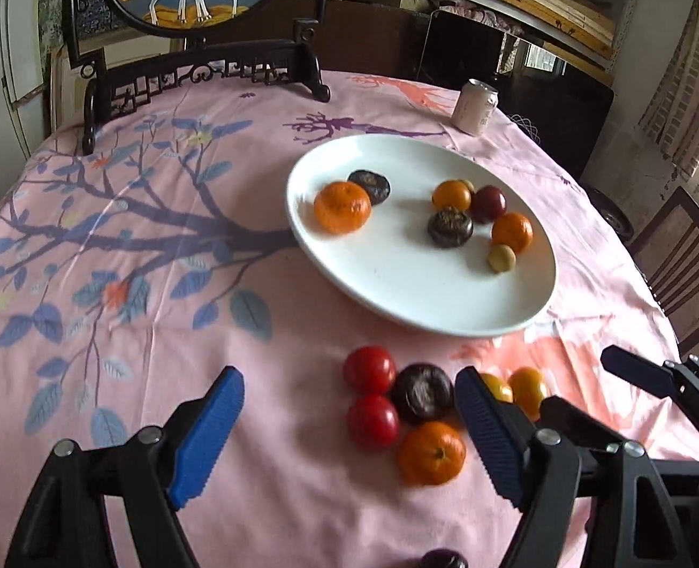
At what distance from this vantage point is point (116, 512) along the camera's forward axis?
0.380ft

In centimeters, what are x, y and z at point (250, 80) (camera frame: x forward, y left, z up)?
(49.4, 17.9, 36.8)

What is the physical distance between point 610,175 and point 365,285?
1656 millimetres

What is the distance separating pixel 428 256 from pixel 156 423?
0.240 meters

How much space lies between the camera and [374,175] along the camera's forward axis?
29.7cm

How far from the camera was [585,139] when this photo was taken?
1.185 metres

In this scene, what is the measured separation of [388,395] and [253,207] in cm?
19.7

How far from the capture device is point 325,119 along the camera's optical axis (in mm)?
419

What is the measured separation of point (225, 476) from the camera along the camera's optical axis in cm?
15.0

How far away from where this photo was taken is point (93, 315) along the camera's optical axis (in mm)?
188

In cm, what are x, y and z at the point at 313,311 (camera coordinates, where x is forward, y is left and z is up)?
(22.8, 2.5, -1.9)

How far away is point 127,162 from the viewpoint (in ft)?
1.004

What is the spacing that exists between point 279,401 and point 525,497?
6.05 inches

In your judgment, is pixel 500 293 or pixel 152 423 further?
pixel 500 293

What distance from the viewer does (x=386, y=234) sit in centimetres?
28.1

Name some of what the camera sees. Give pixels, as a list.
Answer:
- yellow-orange fruit [495, 387]

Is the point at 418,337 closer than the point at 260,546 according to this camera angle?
No

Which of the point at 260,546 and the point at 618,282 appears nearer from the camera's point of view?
the point at 260,546
